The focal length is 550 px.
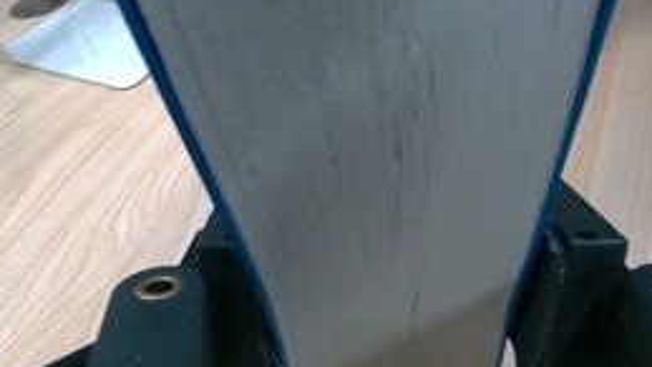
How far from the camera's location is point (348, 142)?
2.31 inches

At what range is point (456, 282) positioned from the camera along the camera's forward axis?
76 mm

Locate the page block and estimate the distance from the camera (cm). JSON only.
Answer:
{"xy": [373, 162], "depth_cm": 6.1}

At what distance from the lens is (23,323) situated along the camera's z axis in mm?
232

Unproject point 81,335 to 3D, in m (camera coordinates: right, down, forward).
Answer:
(-0.099, 0.062, 0.222)

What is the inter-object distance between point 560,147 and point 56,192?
11.02 inches

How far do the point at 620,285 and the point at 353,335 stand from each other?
40 mm

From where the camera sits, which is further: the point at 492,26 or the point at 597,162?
the point at 597,162

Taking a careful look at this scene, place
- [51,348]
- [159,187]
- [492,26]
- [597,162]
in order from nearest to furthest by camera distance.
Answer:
[492,26], [51,348], [597,162], [159,187]

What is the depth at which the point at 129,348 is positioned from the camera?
6.4 centimetres

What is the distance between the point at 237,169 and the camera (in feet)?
0.200

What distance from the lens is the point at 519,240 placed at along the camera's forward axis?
0.073m

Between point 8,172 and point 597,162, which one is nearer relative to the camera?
point 597,162

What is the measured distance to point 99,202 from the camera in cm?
27.8

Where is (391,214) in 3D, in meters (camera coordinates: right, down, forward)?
(0.008, 0.004, 0.066)

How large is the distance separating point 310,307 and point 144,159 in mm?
243

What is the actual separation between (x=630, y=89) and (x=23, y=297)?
1.010 feet

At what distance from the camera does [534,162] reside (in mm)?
65
